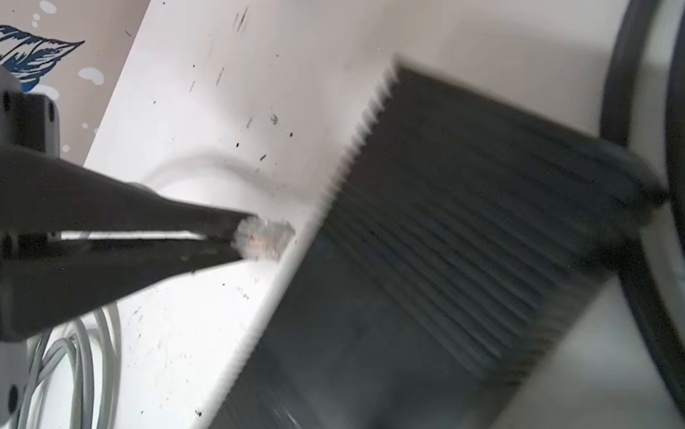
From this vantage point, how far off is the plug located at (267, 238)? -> approx. 13.8 cm
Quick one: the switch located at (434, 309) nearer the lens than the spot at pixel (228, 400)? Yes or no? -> yes
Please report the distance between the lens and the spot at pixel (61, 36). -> approx. 46.6 cm
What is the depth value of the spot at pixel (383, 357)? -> approx. 11.2 cm
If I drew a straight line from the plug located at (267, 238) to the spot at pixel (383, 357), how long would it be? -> approx. 5.1 cm
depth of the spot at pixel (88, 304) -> approx. 11.7 cm
